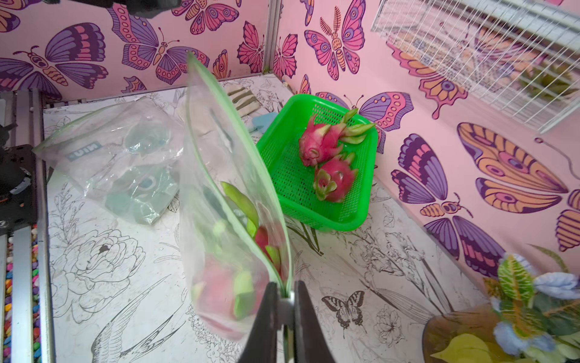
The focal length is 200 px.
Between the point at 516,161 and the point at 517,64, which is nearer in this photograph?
the point at 517,64

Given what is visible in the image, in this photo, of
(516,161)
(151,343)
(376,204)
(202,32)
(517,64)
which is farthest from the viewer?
(202,32)

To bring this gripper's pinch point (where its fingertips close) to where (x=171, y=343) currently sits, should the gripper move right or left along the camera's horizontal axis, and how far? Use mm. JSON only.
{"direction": "left", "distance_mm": 176}

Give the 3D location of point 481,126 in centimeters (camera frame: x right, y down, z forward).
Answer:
(39.2, -9.5, 40.5)

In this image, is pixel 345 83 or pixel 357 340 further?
pixel 345 83

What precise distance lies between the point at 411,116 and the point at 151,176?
63.2 cm

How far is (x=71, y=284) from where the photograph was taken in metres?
0.333

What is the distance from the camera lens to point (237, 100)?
2.221ft

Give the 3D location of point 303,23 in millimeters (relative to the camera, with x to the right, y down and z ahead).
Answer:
(61, -483, 682)

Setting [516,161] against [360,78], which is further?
[360,78]

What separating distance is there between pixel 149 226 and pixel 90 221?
0.349ft

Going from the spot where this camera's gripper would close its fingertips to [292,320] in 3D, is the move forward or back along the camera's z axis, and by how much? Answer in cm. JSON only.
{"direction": "back", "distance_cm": 1.7}

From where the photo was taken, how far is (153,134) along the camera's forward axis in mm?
536

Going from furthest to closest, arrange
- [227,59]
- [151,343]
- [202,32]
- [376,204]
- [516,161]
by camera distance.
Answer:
1. [227,59]
2. [202,32]
3. [376,204]
4. [516,161]
5. [151,343]

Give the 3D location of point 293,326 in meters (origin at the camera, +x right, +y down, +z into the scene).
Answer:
(0.003, 0.053, 0.078)

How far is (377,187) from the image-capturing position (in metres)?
0.586

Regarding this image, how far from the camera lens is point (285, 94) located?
2.546 feet

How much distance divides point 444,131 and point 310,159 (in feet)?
1.003

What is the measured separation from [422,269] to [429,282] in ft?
0.081

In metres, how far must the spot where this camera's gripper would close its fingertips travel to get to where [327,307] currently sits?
0.347

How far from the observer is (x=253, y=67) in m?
0.879

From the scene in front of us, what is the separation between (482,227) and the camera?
454 mm

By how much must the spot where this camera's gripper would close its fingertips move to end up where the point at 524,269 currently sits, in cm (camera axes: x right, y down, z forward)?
(27.4, 4.7, 13.8)

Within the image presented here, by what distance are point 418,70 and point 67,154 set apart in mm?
822

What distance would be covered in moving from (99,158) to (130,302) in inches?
12.75

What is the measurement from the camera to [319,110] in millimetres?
625

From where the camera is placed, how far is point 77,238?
1.224 feet
